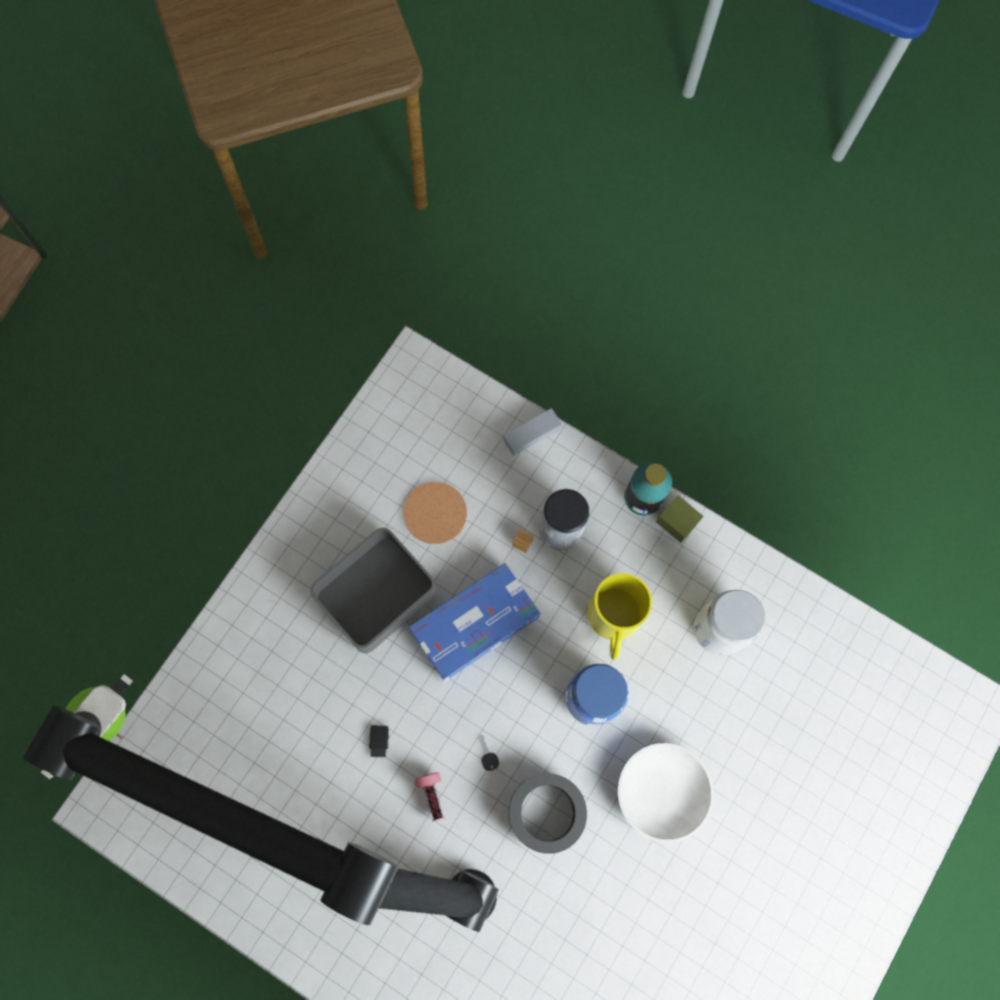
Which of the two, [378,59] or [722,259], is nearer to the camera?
[378,59]

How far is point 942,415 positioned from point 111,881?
1.971 metres

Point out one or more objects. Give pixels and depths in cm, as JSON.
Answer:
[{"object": "block", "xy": [679, 519], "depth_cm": 167.9}, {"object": "key", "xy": [488, 756], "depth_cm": 161.6}]

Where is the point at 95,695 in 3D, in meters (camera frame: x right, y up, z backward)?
(-0.477, -0.231, -1.317)

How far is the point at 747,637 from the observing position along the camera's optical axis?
60.68 inches

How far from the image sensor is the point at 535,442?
1740mm

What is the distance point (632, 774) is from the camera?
160.2cm

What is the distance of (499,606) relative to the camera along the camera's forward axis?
163.7cm

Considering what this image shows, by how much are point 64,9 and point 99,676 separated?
1597 mm

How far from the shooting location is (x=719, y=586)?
5.552 feet

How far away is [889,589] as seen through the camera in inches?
92.04

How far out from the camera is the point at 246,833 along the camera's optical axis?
1.093 meters

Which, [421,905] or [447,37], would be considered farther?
[447,37]

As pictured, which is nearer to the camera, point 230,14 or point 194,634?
point 194,634

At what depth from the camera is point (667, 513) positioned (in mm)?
1681

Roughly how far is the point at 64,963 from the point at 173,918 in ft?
0.704

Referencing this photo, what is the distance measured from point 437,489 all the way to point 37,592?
105.4 cm

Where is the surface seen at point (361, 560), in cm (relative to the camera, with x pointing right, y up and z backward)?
(-20.9, -9.1, -168.8)
